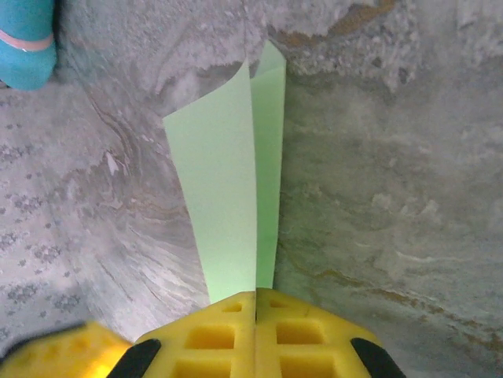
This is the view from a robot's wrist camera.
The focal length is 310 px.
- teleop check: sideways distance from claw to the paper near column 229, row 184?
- That's 1.1 centimetres left.
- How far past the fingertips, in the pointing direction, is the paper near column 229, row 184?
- 5.2 centimetres in the pointing direction.
